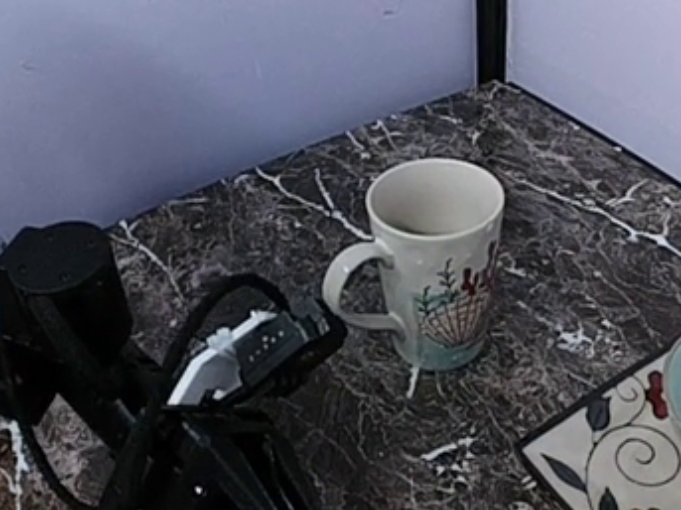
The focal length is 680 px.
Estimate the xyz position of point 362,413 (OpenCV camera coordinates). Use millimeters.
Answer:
(15, 116, 487)

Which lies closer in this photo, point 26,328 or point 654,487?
point 26,328

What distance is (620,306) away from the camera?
0.538 meters

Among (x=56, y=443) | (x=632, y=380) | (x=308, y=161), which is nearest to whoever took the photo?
(x=632, y=380)

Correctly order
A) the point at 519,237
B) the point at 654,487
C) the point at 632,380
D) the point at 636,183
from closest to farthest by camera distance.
the point at 654,487 < the point at 632,380 < the point at 519,237 < the point at 636,183

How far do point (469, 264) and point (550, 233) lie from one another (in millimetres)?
219

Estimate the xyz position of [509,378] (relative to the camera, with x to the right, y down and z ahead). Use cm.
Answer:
(12.7, 9.3, 49.7)

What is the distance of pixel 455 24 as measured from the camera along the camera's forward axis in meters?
0.861

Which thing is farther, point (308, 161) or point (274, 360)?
point (308, 161)

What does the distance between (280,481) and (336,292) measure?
137 millimetres

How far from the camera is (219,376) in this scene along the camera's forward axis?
33.5cm

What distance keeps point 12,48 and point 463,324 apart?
19.99 inches

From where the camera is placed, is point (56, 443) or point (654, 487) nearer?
point (654, 487)

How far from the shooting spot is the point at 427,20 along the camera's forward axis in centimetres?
83.8

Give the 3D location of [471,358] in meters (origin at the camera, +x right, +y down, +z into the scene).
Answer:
(0.100, 0.079, 0.509)

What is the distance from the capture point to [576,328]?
1.722 feet

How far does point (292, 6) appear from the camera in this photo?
0.740 metres

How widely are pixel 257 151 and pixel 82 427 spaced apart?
1.381 ft

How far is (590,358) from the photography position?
0.499 m

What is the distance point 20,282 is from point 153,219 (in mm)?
397

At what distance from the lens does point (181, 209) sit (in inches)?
28.11

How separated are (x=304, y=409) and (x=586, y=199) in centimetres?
36.1

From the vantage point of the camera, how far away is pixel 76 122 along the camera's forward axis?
0.685 meters
